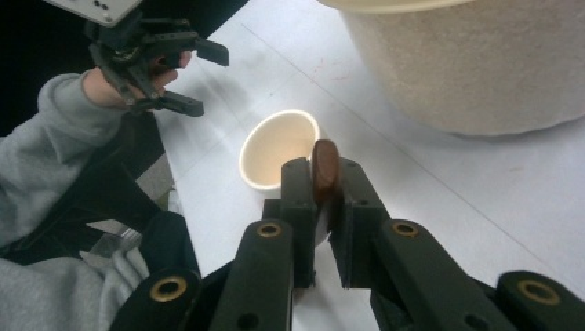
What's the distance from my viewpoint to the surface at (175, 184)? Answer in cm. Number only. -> 35.6
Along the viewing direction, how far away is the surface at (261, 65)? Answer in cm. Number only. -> 39.2
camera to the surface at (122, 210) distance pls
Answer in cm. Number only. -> 50.1
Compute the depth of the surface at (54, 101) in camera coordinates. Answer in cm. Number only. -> 36.1
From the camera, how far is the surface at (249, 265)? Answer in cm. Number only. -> 6.0
